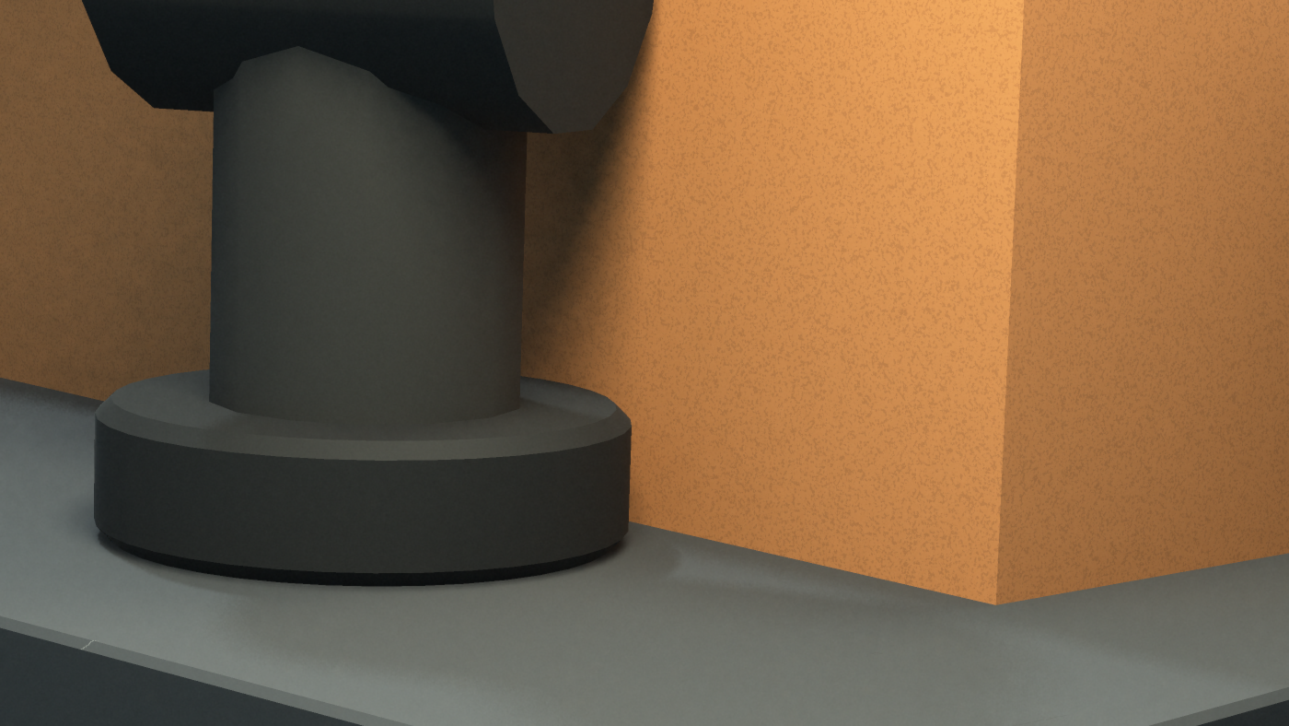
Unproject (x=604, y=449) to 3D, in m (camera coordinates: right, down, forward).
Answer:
(-0.010, 0.021, 0.866)

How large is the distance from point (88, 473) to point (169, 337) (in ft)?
0.355

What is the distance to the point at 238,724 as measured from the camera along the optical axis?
0.735m

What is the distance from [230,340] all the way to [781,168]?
0.143 metres

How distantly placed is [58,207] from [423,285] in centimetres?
29.6

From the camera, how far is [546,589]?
839 mm

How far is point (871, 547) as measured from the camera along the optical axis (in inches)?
34.10

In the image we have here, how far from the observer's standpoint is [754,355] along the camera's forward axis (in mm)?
891

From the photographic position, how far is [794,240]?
0.878 metres

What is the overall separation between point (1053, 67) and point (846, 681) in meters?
0.165

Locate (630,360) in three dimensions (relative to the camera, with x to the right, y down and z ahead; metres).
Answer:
(-0.004, -0.001, 0.926)

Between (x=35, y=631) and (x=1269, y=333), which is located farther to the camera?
(x=1269, y=333)

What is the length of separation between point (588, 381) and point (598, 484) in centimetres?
7.7

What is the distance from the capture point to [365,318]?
33.50 inches

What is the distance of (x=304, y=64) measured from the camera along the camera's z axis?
2.772 ft

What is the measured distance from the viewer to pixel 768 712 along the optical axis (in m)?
0.723

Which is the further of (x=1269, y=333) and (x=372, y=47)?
(x=1269, y=333)

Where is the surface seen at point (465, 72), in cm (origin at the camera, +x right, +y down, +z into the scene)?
(-4.2, -6.9, 83.2)

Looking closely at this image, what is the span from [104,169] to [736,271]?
281 millimetres

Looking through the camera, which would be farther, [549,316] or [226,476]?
[549,316]

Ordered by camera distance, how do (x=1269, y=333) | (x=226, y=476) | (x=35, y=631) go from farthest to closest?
(x=1269, y=333) > (x=226, y=476) > (x=35, y=631)

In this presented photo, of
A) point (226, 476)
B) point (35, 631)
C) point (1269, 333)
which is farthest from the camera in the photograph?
point (1269, 333)

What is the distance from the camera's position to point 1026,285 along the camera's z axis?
2.726 ft
